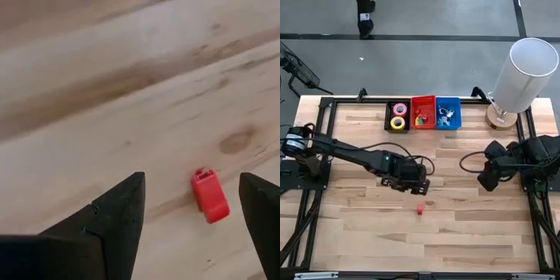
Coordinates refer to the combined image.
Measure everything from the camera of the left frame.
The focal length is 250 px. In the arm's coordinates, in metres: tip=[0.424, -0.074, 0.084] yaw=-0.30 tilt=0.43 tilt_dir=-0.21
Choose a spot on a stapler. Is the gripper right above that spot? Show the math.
Stapler: pixel (210, 195)
Going straight down, the gripper lands at: (139, 140)
Gap right in the picture ~ 0.045 m
Gap up in the picture ~ -0.041 m
Picture right, in the arm's axes = (cos(yaw), sin(yaw)) = (cos(-0.30), sin(-0.30)) = (0.955, -0.296)
Picture up, in the arm's axes = (-sin(yaw), cos(yaw)) = (0.296, 0.955)
Move = gap right * picture right + gap up * picture up = 0.045 * (0.955, -0.296) + (-0.041) * (0.296, 0.955) = (0.031, -0.052) m
New position = tip + move = (0.424, -0.074) + (0.031, -0.052) = (0.455, -0.126) m
Length of the move = sqrt(0.031**2 + (-0.052)**2) = 0.061 m
Lined up (within 0.02 m)? 0.061 >= 0.02, so no
